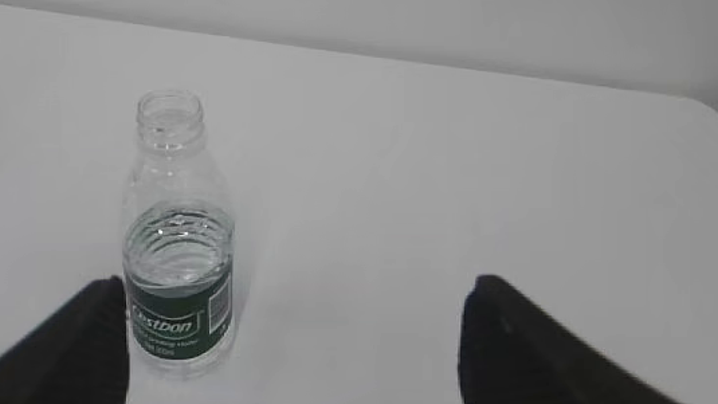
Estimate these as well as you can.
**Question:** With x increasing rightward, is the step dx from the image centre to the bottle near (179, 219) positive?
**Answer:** no

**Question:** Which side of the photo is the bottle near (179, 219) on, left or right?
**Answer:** left

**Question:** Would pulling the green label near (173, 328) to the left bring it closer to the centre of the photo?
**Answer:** no

